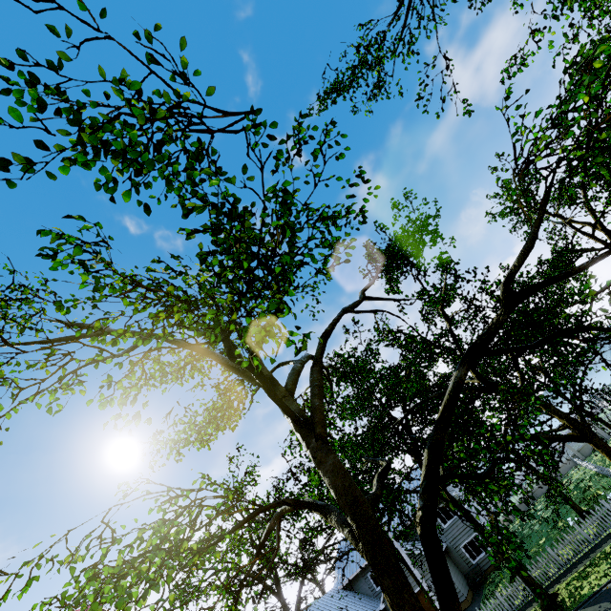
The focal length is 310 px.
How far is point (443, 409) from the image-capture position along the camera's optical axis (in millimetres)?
4074

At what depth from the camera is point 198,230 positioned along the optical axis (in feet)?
10.2

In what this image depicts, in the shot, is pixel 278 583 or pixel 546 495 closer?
pixel 546 495

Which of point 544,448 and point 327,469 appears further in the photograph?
point 544,448

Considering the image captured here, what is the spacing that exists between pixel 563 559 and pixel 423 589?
9.08 metres

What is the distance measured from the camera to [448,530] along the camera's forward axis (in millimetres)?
27688

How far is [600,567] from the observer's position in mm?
14500

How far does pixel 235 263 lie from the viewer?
404cm

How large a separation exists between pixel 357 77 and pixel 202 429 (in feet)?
84.0

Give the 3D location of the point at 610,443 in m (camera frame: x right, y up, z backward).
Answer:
(30.86, -13.96, -30.91)

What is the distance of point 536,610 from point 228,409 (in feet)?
66.0

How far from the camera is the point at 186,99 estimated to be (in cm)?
324

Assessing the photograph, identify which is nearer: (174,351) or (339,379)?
(174,351)

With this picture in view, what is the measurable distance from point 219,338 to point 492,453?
5.80 metres

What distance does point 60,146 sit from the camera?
303 cm

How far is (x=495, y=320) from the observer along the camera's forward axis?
4.13 m

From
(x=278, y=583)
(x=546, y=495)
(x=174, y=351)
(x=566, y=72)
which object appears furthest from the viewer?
(x=278, y=583)

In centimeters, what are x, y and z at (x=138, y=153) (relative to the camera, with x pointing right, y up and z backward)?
(-131, 119, -239)

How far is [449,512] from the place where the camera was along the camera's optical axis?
1107 inches

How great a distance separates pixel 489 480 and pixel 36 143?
7.43 meters

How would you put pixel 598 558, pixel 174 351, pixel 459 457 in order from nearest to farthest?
pixel 459 457 → pixel 174 351 → pixel 598 558

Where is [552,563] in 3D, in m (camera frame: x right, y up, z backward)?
(13.82, -14.46, -17.11)

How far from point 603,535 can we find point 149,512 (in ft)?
77.6
